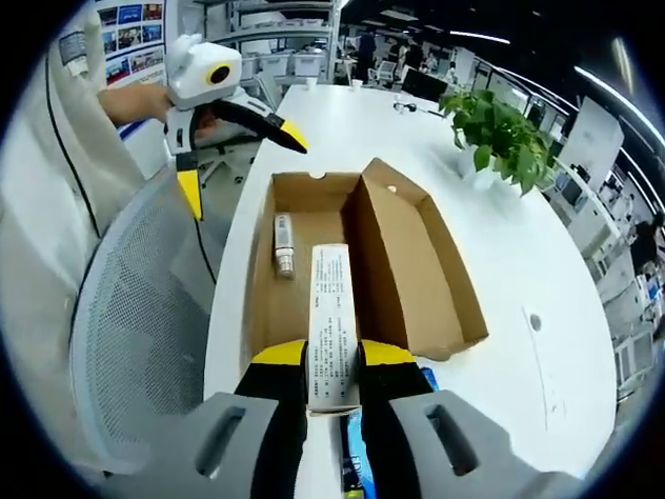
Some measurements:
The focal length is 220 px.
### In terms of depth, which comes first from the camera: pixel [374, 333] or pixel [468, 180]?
pixel [374, 333]

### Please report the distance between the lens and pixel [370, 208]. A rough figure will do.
32 cm

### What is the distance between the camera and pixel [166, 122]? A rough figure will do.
15 cm

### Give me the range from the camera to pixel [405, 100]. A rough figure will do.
116 cm

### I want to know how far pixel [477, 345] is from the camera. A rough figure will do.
28 cm

